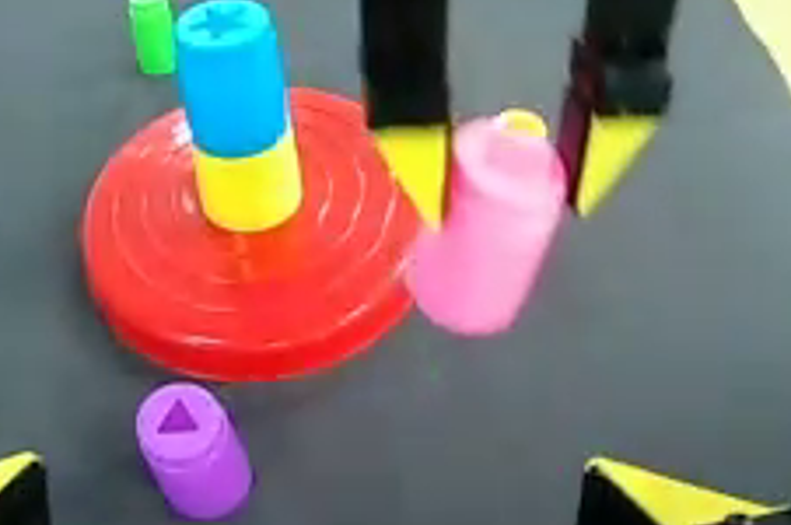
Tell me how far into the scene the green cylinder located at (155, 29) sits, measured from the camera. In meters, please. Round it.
about 0.44 meters
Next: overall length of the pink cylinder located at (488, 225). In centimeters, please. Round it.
about 7 centimeters
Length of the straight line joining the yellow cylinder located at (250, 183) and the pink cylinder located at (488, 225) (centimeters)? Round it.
about 14 centimeters
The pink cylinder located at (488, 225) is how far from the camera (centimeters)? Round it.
about 20 centimeters
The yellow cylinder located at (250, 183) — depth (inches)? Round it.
about 12 inches
